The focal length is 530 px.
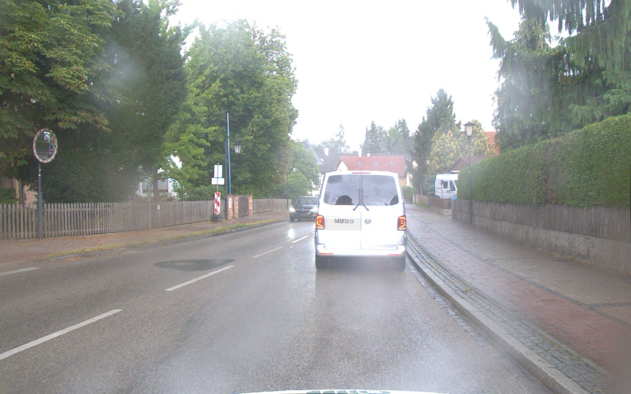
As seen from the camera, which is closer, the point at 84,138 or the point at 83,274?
the point at 83,274

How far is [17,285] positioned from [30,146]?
27.8 ft

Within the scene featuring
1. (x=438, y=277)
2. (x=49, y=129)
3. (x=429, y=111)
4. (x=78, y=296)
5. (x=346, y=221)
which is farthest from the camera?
(x=429, y=111)

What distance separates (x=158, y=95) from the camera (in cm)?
1810

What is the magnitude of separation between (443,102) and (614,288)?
47118mm

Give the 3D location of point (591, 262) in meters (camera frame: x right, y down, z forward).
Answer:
(5.19, 1.25, 10.18)

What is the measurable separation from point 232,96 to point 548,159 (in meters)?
27.9

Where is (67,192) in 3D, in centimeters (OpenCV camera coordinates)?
(-847, -4, 1774)

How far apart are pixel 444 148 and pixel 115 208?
120ft

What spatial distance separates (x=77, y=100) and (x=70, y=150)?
2.16 m

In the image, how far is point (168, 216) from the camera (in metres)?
22.0

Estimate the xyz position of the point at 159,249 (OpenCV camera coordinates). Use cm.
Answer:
(-443, 145, 1462)

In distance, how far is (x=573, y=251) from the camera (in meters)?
11.2

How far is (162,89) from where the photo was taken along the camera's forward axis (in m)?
17.9

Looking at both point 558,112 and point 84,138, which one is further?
point 84,138

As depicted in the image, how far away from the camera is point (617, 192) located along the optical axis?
9.30m

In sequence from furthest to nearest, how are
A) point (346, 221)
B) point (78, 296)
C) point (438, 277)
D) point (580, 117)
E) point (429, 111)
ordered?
point (429, 111) → point (580, 117) → point (346, 221) → point (438, 277) → point (78, 296)

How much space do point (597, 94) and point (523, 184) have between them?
9.31ft

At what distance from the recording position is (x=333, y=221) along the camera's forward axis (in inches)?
401

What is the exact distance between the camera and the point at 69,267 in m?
10.7

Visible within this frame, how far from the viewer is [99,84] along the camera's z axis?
1516cm

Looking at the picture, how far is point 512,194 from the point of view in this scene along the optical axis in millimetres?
15590

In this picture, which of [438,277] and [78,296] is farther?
[438,277]
